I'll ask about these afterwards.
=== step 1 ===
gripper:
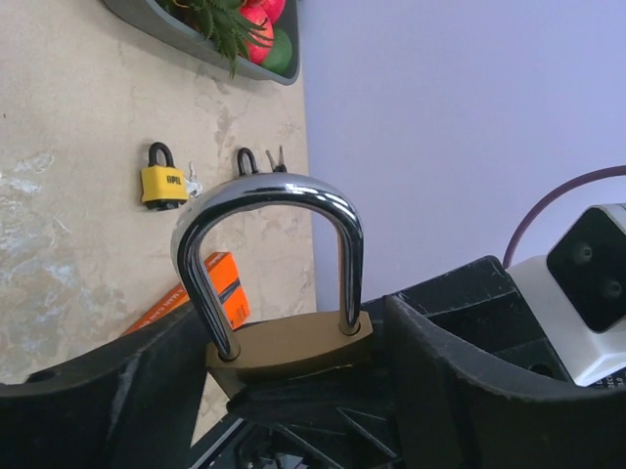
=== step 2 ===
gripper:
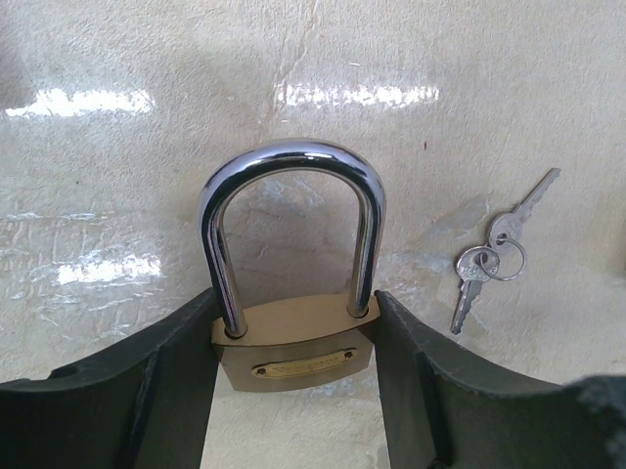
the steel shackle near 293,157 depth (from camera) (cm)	7.4
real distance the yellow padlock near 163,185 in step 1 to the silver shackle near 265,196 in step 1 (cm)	32.9
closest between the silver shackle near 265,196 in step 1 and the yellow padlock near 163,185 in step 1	silver shackle
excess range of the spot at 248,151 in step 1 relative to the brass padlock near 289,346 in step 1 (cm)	42.0
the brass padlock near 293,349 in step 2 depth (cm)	11.7
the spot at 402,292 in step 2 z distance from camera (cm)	16.8
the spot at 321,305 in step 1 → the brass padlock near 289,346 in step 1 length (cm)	74.7
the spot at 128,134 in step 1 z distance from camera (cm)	37.1
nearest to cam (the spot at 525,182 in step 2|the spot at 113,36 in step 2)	spot at 113,36 in step 2
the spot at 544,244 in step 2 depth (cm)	17.6
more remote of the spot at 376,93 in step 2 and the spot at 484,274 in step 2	spot at 484,274 in step 2
